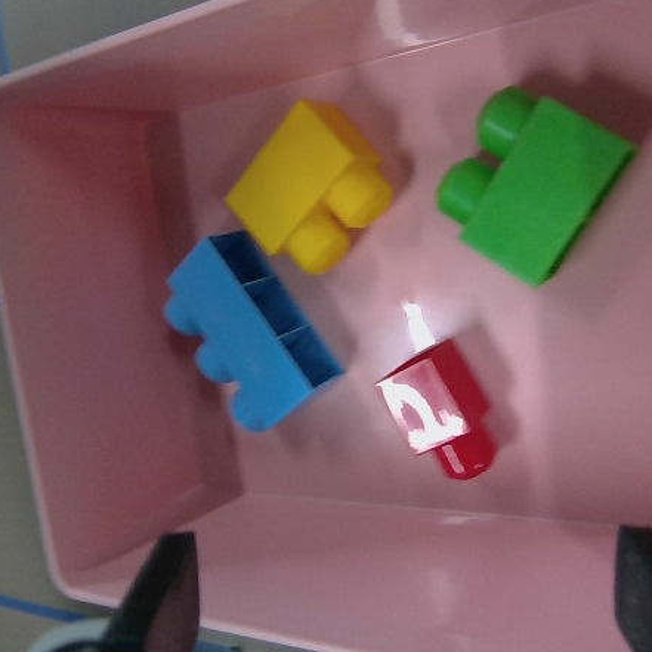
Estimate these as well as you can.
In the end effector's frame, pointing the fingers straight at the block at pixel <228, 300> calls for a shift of 74 millimetres to the left and 36 millimetres up.
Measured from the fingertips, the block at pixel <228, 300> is 203 millimetres away.
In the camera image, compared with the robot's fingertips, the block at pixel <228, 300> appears higher.
